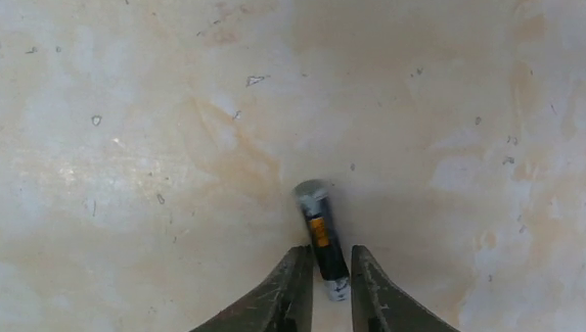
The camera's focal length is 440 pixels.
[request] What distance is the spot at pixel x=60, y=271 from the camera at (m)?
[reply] around 0.15 metres
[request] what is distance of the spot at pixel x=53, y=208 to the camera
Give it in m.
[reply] around 0.14 metres
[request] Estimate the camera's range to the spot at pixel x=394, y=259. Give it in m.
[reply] around 0.15 metres
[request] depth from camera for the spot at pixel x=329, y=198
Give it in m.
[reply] around 0.14 metres
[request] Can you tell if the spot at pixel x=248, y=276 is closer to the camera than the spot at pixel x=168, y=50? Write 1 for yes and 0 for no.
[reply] 0
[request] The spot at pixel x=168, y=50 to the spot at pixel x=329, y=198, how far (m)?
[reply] around 0.06 metres
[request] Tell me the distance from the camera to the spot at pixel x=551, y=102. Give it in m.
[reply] around 0.14 metres
